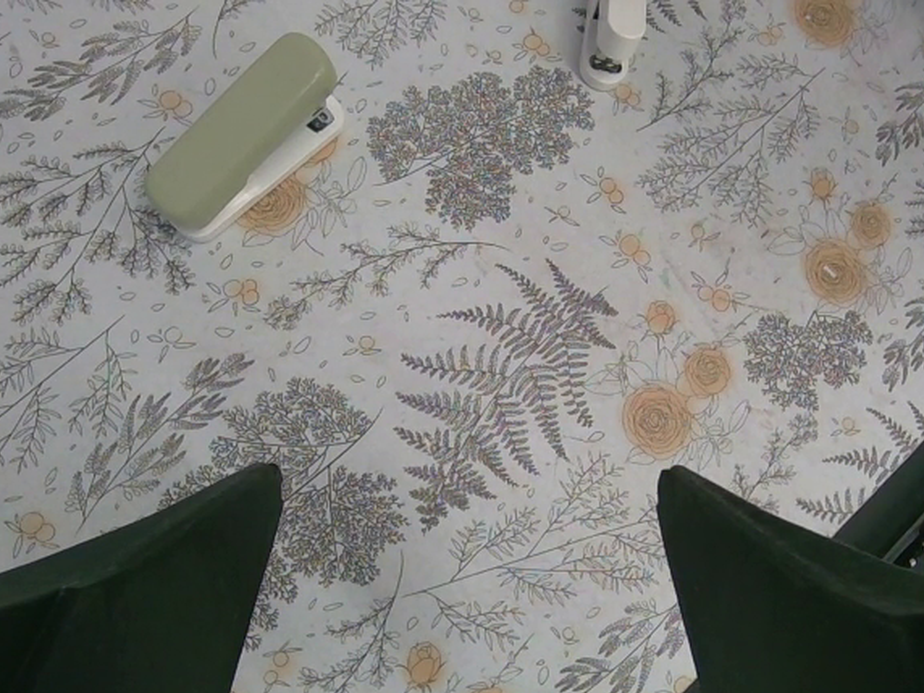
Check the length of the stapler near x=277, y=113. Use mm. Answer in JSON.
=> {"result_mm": 103}
